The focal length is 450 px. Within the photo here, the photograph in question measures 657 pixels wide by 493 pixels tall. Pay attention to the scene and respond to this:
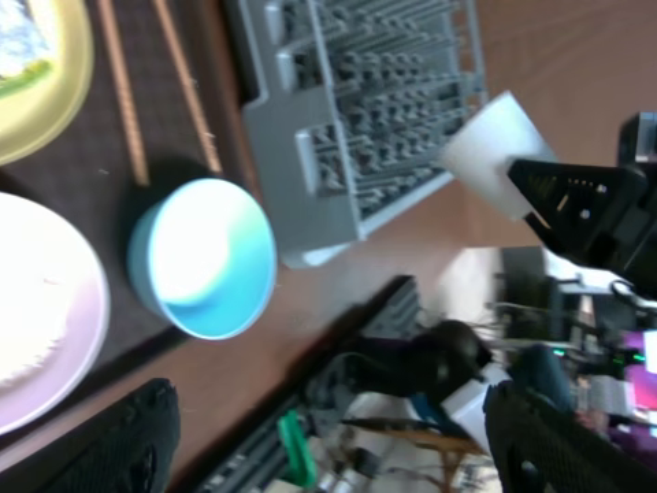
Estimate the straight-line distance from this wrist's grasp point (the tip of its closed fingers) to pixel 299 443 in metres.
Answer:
0.367

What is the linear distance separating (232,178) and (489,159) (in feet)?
0.727

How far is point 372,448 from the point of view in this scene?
2.281m

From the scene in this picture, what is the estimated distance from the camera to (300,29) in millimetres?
374

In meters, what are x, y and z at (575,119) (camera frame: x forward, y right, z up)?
(0.790, 0.443, 0.227)

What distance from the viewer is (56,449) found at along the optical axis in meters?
0.063

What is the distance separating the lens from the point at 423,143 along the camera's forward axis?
702mm

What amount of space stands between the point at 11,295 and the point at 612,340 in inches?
106.11

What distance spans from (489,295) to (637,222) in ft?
11.039

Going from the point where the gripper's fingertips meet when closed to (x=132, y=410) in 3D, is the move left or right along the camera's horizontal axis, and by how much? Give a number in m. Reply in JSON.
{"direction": "left", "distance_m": 0.035}

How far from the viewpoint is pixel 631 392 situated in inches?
87.01

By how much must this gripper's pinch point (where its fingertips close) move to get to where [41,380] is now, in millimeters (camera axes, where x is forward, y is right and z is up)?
(153, -161, -41)

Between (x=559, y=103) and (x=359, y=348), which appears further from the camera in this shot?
(x=559, y=103)

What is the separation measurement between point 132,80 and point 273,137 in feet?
0.420

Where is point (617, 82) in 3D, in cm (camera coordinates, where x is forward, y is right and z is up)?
(73.7, 48.6, 27.5)

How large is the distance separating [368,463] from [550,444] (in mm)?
2392

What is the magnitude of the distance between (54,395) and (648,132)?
436 mm

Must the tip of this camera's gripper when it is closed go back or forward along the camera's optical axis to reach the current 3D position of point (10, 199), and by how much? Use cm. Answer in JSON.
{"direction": "forward", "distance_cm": 12.9}

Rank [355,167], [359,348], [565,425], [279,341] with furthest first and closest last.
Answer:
[355,167]
[359,348]
[279,341]
[565,425]

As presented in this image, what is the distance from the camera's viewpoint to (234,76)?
0.415 meters

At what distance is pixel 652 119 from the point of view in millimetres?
334

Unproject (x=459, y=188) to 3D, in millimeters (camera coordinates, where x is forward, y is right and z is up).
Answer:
(913, 268, 120)

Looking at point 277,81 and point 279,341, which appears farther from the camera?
point 279,341

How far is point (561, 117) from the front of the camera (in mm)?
800

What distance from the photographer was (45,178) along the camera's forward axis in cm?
27.9

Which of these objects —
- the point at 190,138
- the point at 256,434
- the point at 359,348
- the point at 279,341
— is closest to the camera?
the point at 190,138

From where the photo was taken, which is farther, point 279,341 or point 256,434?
point 279,341
